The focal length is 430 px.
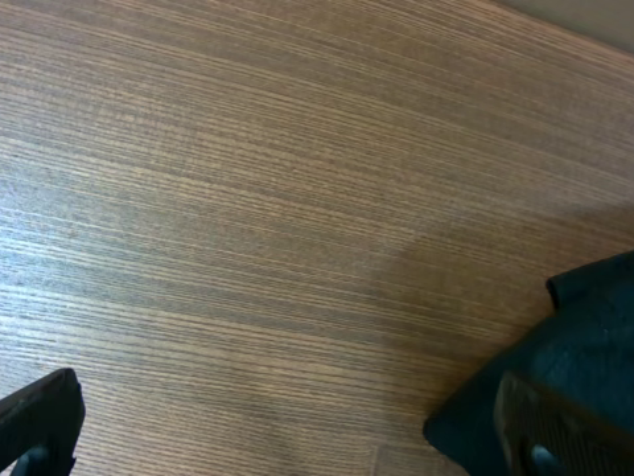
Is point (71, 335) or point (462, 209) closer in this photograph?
point (71, 335)

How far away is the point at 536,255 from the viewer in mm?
257

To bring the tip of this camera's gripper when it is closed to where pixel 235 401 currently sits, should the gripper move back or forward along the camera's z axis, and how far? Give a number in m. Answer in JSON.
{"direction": "forward", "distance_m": 0.106}

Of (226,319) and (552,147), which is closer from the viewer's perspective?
(226,319)

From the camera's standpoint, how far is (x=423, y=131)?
25.7 centimetres

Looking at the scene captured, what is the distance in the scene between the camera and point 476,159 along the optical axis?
0.262 metres

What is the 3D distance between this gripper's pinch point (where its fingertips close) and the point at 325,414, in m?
0.127

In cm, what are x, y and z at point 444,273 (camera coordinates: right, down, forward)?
(7.0, 1.9, 24.1)

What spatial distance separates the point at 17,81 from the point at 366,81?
0.187 meters

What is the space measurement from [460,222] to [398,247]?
0.138ft

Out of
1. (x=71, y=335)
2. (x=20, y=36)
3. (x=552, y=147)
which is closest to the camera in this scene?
(x=71, y=335)

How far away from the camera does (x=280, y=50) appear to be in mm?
246

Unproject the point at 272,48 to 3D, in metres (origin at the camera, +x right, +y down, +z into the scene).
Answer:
(-0.026, -0.109, 0.245)

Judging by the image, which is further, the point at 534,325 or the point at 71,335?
the point at 534,325

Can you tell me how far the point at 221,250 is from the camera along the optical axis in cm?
21.4

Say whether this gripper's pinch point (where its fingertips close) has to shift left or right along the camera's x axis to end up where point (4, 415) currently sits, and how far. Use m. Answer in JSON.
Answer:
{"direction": "left", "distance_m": 0.045}

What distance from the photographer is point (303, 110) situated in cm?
24.1

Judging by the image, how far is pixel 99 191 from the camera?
206 mm

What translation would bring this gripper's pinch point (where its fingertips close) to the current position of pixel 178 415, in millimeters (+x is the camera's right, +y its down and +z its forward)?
(-57, 48, 99)

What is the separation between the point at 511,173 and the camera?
0.871ft

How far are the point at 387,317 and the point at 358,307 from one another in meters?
0.017

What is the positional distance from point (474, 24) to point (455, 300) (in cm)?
18.1

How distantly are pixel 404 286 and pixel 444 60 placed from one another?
0.146 meters

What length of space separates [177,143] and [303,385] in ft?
0.456

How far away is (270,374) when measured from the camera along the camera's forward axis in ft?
0.681

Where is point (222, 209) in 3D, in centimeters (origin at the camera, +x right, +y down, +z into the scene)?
(-4.9, -1.5, 21.9)

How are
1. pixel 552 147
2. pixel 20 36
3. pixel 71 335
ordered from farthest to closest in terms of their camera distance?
pixel 552 147 → pixel 20 36 → pixel 71 335
